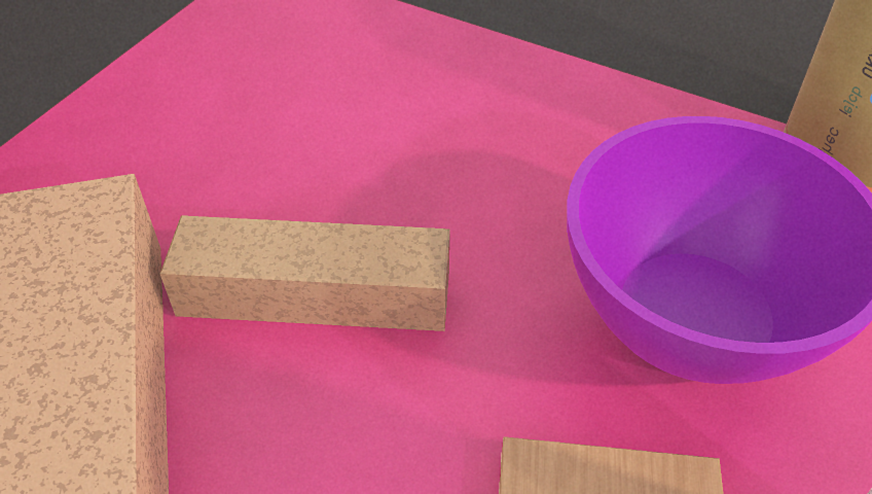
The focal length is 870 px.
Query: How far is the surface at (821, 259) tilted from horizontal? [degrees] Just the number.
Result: 64
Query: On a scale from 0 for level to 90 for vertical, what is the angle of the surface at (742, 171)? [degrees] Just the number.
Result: 70
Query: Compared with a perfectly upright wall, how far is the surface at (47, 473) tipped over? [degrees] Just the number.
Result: 90
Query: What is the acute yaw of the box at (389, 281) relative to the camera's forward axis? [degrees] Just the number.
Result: 86
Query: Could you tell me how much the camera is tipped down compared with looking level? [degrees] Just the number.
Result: 48
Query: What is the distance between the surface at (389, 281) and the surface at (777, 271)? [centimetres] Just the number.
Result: 13.6
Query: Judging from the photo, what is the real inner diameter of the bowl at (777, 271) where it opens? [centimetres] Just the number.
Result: 9.2
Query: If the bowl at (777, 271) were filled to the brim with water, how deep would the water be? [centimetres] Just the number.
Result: 4.5
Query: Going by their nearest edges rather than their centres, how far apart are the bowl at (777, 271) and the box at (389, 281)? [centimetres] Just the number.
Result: 4.2
